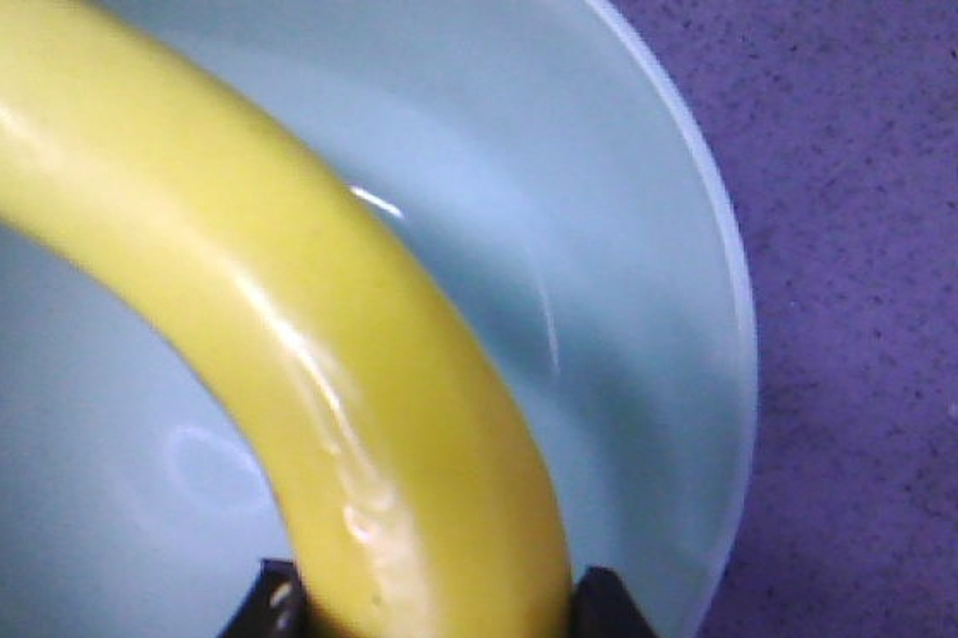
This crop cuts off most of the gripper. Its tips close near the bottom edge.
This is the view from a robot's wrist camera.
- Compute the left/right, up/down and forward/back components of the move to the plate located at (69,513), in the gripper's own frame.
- Left 85 millimeters, down 30 millimeters, forward 88 millimeters
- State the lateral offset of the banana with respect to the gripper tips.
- Left 40 millimeters
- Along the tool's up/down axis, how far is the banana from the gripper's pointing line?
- Up 68 millimeters
